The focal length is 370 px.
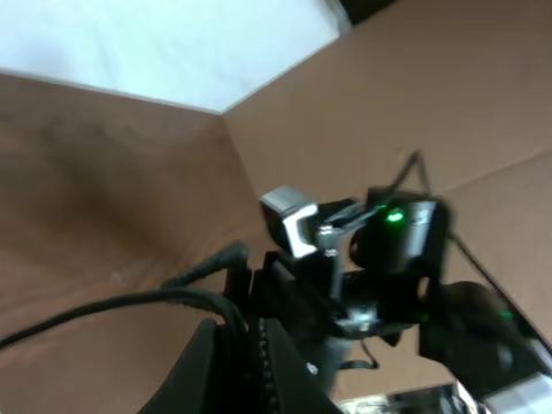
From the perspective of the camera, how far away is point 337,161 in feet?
2.969

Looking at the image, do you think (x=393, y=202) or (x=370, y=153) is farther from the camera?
(x=370, y=153)

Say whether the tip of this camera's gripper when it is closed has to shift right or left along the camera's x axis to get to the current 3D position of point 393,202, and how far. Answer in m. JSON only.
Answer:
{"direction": "right", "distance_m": 0.100}

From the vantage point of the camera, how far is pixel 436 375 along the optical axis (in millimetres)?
902

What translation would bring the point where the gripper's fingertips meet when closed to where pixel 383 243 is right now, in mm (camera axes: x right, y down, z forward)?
(92, -6, 202)

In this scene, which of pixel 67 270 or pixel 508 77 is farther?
pixel 508 77

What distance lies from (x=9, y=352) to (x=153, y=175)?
0.376 metres

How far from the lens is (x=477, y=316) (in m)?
0.289

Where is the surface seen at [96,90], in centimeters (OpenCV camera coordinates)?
(-30.9, -20.1, 61.4)

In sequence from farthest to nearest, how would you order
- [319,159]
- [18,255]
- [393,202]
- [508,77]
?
[319,159]
[508,77]
[18,255]
[393,202]

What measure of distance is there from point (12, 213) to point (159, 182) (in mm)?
285

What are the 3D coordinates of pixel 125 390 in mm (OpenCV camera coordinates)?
(-187, 229, 447)

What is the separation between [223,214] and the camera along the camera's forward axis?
82.5 centimetres

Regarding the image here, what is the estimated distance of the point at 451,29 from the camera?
78.2cm

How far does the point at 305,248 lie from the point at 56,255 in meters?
0.341

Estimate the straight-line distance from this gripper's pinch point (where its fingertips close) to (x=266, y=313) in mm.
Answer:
205

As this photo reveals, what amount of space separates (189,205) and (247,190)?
0.277 metres

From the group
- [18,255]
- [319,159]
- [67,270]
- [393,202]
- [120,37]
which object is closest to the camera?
[393,202]

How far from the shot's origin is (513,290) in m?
0.808

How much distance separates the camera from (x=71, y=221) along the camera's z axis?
1.552 feet

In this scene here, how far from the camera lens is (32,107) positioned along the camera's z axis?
48.4 cm

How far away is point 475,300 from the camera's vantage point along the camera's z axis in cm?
30.7

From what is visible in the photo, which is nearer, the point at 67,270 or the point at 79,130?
the point at 67,270

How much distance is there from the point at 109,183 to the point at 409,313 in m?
0.458

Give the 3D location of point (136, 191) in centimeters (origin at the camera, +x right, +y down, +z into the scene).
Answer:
(-23.4, -2.6, 60.5)

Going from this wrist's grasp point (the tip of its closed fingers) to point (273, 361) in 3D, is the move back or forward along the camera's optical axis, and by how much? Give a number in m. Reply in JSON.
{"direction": "back", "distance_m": 0.024}

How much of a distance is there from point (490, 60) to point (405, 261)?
0.652 metres
